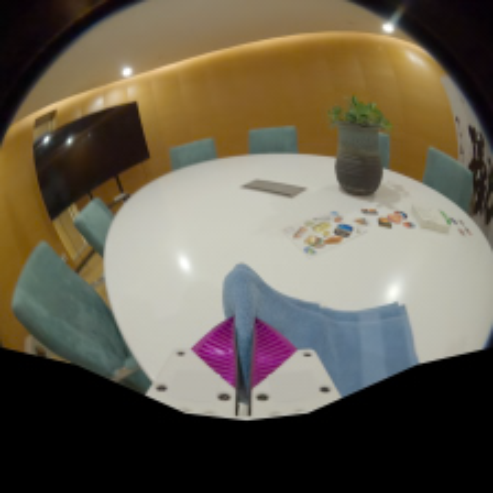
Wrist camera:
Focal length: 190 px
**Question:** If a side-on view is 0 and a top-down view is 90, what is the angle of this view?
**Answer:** 36°.

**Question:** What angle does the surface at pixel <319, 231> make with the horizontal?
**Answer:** 2°.

